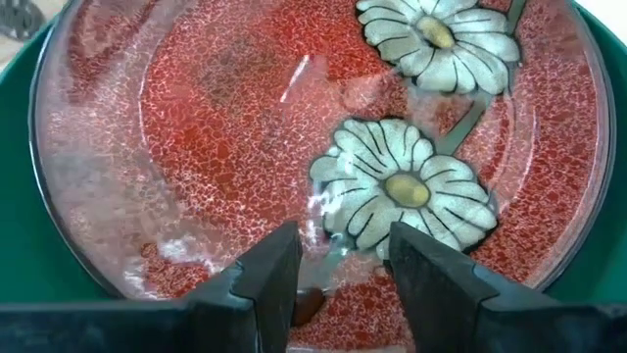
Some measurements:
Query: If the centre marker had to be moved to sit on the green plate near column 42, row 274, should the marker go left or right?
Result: left
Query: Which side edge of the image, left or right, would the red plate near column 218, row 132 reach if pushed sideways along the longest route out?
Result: right
